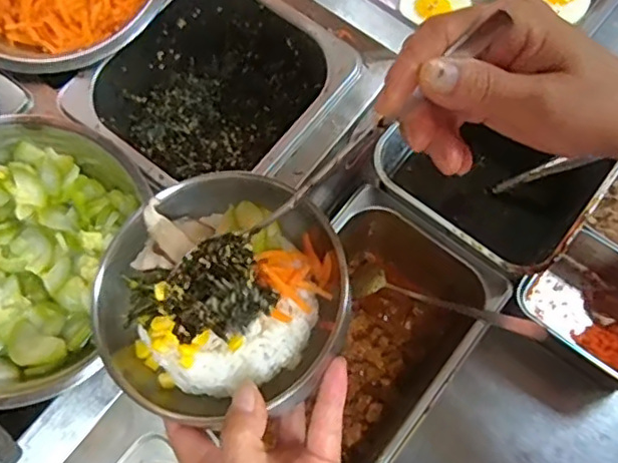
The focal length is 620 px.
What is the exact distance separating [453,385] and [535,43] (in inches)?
15.64

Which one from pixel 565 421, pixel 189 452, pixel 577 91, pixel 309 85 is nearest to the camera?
pixel 577 91

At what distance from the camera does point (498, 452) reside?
0.566 m

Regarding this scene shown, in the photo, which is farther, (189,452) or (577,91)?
(189,452)

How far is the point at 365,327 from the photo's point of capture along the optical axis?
59.7cm

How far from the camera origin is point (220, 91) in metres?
0.529

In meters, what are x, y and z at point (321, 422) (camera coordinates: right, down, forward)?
(0.006, 0.098, 0.318)

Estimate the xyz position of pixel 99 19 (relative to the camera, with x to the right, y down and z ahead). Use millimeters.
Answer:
(-158, -160, 464)

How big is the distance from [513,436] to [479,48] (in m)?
0.426

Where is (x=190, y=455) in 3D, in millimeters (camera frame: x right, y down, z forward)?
(-62, 117, 323)

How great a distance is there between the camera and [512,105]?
25.6cm

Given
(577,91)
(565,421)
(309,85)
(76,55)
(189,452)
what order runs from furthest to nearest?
(565,421), (309,85), (76,55), (189,452), (577,91)

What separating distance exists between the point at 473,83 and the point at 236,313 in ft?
0.521

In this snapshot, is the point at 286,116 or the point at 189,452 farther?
the point at 286,116

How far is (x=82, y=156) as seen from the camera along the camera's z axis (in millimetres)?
427

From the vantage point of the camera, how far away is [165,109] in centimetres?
51.2

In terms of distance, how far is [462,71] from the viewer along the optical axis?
255mm

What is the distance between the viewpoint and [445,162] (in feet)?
0.916

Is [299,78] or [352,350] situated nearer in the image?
[299,78]

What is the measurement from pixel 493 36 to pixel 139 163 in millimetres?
256

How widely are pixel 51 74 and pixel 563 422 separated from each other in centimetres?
53.3

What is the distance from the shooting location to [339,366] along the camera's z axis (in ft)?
1.055

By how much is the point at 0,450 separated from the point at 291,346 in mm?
192
